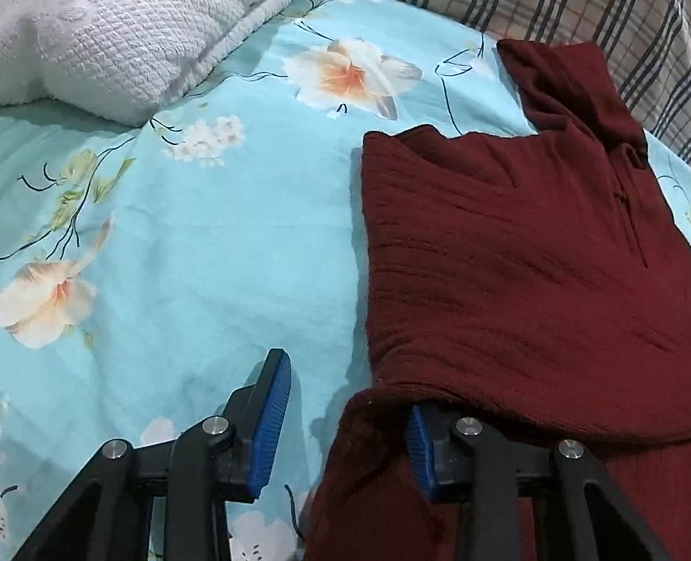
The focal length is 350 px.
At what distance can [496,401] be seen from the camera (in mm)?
97

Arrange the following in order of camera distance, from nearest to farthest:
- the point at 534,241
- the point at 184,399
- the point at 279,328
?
the point at 184,399 < the point at 279,328 < the point at 534,241

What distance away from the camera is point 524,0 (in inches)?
10.69

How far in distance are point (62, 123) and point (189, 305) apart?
187 mm

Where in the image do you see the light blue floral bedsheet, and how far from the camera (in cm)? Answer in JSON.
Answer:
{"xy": [167, 251], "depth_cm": 13.2}

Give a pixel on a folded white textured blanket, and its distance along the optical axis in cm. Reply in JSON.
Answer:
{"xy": [121, 20], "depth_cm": 13.9}

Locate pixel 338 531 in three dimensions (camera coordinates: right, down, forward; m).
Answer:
(-0.002, 0.082, 0.092)

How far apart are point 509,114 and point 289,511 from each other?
0.33m

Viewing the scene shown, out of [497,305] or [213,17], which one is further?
[213,17]

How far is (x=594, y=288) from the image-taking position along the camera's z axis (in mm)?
143

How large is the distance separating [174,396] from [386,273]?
0.10 meters

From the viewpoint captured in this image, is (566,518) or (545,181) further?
(545,181)

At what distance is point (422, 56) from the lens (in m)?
0.28

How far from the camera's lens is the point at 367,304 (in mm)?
151

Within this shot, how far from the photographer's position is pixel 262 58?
0.791 ft

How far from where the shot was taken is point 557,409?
3.90 inches

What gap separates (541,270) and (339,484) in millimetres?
129

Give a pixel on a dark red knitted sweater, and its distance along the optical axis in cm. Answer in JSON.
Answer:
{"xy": [508, 275], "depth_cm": 14.7}

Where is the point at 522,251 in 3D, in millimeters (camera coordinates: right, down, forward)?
(85, -13, 153)

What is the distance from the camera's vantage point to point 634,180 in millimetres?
260
